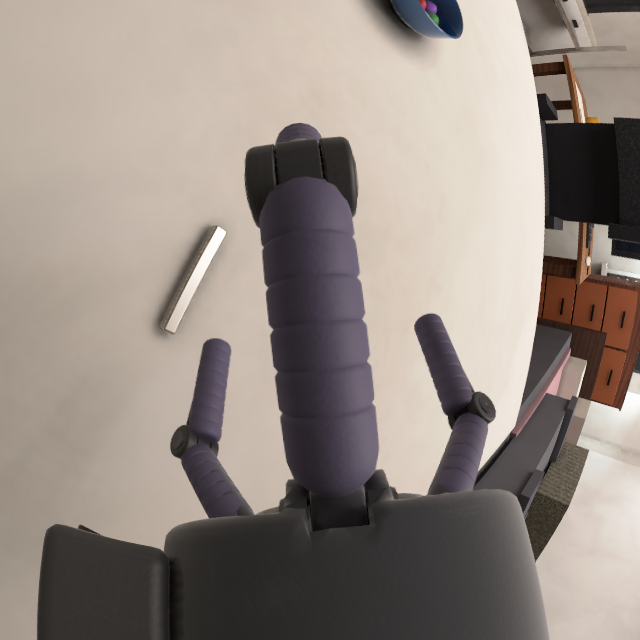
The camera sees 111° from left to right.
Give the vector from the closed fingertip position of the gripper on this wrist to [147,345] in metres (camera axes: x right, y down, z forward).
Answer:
(-0.109, 0.030, 0.060)

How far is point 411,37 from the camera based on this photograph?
0.283 metres

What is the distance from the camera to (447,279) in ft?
1.325

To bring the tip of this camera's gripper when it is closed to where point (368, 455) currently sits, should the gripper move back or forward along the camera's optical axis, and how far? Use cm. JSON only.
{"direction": "back", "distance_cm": 9.1}

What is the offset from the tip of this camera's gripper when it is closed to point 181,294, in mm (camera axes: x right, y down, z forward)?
(-83, -2, 59)

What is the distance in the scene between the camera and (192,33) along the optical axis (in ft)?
0.509

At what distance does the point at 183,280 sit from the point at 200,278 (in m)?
0.011

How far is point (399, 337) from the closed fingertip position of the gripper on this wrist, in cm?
24.5

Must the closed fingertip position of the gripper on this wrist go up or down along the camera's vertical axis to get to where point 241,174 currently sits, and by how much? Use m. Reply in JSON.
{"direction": "up", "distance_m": 0.086}

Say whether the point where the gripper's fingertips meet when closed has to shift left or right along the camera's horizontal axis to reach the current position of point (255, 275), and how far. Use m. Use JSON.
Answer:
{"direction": "left", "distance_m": 0.045}

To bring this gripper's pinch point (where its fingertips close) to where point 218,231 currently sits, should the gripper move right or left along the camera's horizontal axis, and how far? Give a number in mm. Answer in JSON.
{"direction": "left", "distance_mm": 63}

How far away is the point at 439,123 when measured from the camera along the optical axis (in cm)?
34.0

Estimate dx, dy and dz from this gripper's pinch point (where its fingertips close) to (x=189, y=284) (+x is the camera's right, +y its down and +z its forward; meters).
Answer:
(-0.079, -0.008, 0.061)

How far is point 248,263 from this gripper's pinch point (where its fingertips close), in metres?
0.110

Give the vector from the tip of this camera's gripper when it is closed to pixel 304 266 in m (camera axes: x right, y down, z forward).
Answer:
(0.000, 0.007, -0.091)

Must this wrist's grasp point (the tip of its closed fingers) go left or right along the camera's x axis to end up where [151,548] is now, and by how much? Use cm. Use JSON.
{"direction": "left", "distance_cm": 2.6}

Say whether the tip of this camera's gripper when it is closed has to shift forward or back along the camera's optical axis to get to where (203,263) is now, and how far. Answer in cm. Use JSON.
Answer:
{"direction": "forward", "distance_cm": 6.4}

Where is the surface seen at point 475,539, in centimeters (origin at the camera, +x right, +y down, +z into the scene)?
(2.2, 3.1, 3.6)

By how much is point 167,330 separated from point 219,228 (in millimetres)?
72
